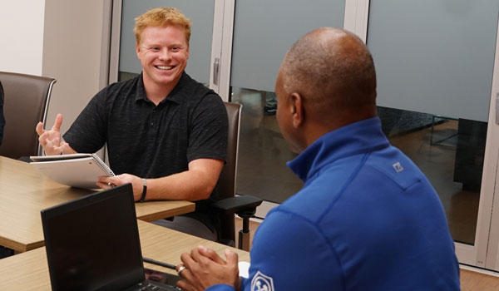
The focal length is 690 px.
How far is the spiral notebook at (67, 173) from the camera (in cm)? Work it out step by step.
Edges: (39, 171), (112, 171)
Actual span ≈ 23.0 cm
Span in pixels = 112 - 39 = 73 px
Depth = focal length × actual span / span in pixels = 690 × 23.0 / 73 = 217.4 cm
